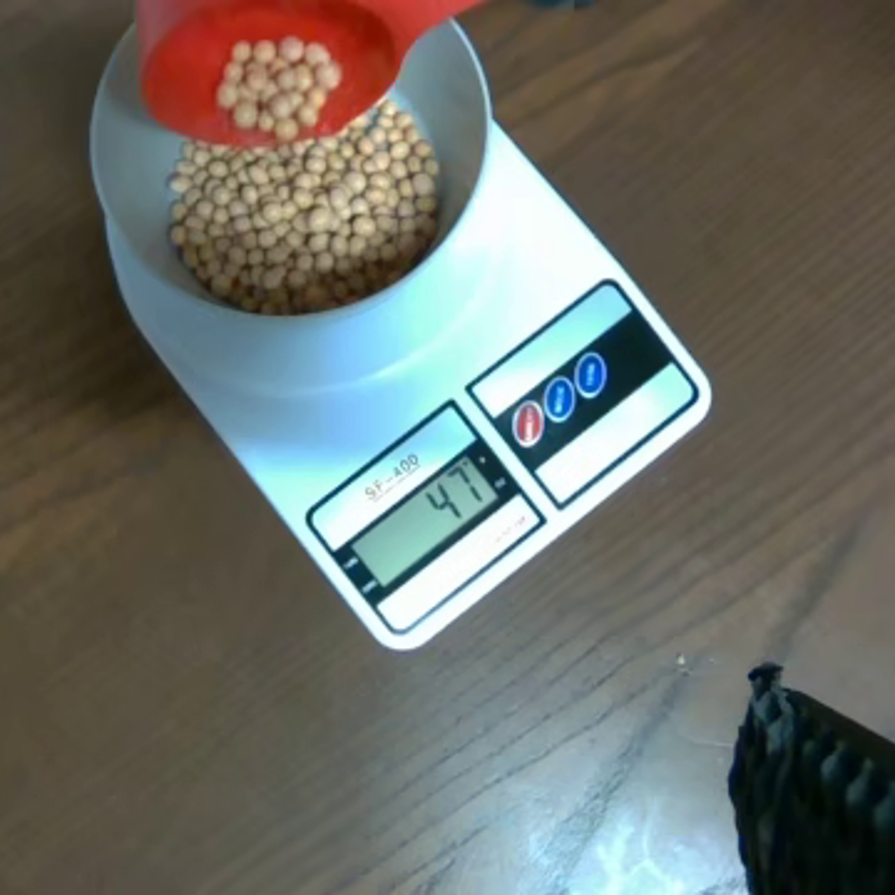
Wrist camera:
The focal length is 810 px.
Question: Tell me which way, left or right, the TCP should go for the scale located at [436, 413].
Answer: right

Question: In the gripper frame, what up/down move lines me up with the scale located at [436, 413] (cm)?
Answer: down: 4.3

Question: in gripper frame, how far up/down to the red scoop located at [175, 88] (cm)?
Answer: up: 6.5

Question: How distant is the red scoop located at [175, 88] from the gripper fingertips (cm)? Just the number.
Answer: 17.1

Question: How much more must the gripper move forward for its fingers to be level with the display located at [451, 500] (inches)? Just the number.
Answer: 7.0

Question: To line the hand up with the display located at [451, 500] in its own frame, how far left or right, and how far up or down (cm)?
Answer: right: 3.2; down: 7.0

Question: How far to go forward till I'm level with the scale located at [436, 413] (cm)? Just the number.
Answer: 19.2

